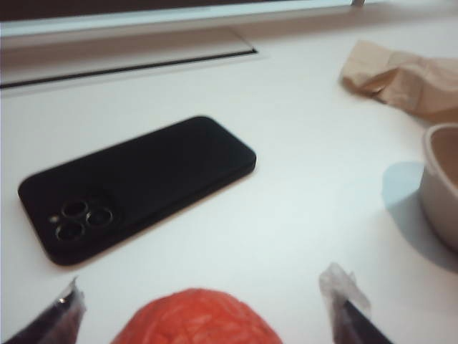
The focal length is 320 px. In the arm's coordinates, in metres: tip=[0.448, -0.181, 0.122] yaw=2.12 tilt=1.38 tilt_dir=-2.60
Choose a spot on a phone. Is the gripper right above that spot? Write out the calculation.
Phone: at (86, 203)
Going straight down, the gripper lands at: (204, 326)
Offset right in the image ≈ -0.086 m
Offset up in the image ≈ 0.101 m
Image right, in the arm's axes = (cos(yaw), sin(yaw)) = (cos(2.12), sin(2.12)) = (-0.522, 0.853)
Image up, in the arm's axes = (-sin(yaw), cos(yaw)) = (-0.853, -0.522)
Move = offset right × image right + offset up × image up = -0.086 × (-0.522, 0.853) + 0.101 × (-0.853, -0.522) = (-0.041, -0.126) m
Goal = tip + move = (0.448, -0.181) + (-0.041, -0.126) = (0.407, -0.307) m
Length of the move = √((-0.041)² + (-0.126)²) = 0.133 m
Lined up (within 0.02 m)? 0.133 ≥ 0.02, so no
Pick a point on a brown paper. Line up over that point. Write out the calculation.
Brown paper: at (416, 84)
Going straight down, the gripper lands at: (204, 326)
Offset right in the image ≈ 0.210 m
Offset up in the image ≈ 0.298 m
Image right, in the arm's axes = (cos(yaw), sin(yaw)) = (cos(2.12), sin(2.12)) = (-0.522, 0.853)
Image up, in the arm's axes = (-sin(yaw), cos(yaw)) = (-0.853, -0.522)
Move = offset right × image right + offset up × image up = 0.210 × (-0.522, 0.853) + 0.298 × (-0.853, -0.522) = (-0.364, 0.024) m
Goal = tip + move = (0.448, -0.181) + (-0.364, 0.024) = (0.084, -0.157) m
Length of the move = √((-0.364)² + 0.024²) = 0.365 m
Lined up before moving (within 0.02 m)? 0.365 ≥ 0.02, so no
